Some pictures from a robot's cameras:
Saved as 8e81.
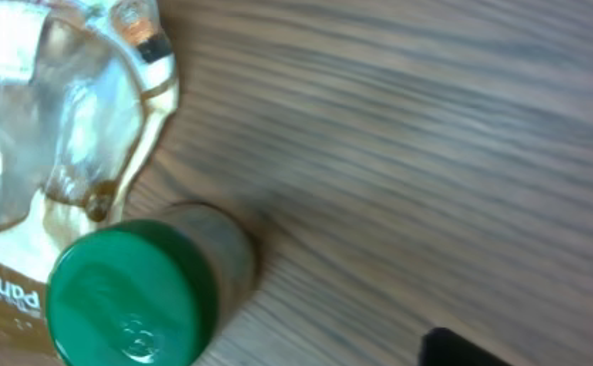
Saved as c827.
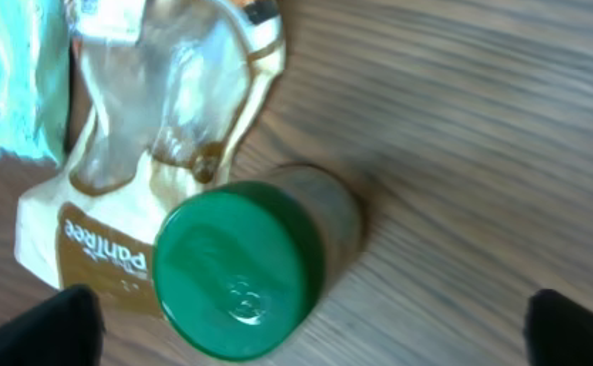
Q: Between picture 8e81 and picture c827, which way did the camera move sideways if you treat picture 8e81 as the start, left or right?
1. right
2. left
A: 2
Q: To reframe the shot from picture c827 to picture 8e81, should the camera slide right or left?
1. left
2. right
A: 2
